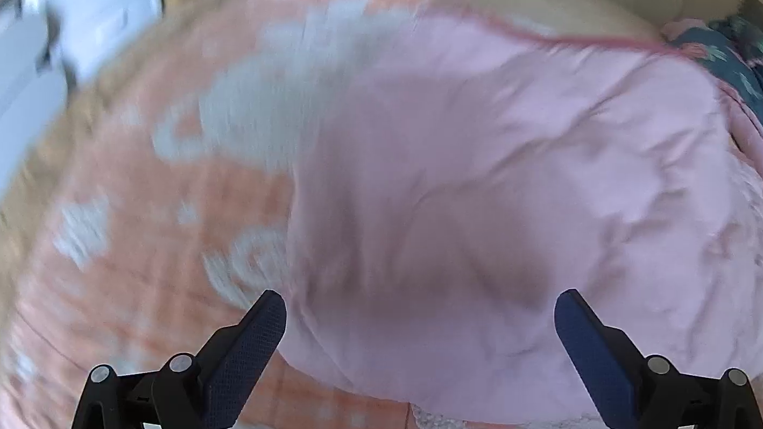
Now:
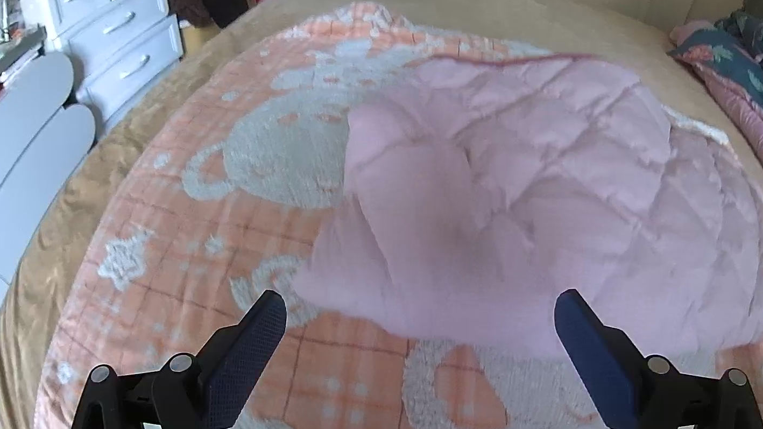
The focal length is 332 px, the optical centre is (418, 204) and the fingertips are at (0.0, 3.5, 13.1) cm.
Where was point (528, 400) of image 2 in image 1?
[539, 398]
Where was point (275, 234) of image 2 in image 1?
[257, 204]
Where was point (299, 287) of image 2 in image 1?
[286, 267]
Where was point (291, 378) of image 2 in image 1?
[279, 377]
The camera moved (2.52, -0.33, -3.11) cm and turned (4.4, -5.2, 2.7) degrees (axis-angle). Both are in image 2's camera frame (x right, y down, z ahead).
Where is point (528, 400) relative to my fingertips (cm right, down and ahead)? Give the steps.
In image 1: (539, 398)
Lens distortion: too large to triangulate
Depth by eye ≈ 18.3 cm
Right of the camera ≈ 7.3 cm
Down from the camera ≈ 13.0 cm
From the fingertips = (right, down, depth) - fingertips = (7.3, 13.0, 18.3) - (0.0, 3.5, 13.1) = (7.3, 9.5, 5.2) cm
Is that point where the fingertips would close? no
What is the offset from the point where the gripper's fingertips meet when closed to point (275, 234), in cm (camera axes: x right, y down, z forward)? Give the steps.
In image 1: (257, 204)
Lens distortion: too large to triangulate
Depth by eye ≈ 26.2 cm
Right of the camera ≈ -12.1 cm
Down from the camera ≈ 2.6 cm
From the fingertips = (right, down, depth) - fingertips = (-12.1, 2.6, 26.2) - (0.0, 3.5, 13.1) = (-12.1, -0.9, 13.1) cm
Is that point where the fingertips would close? no
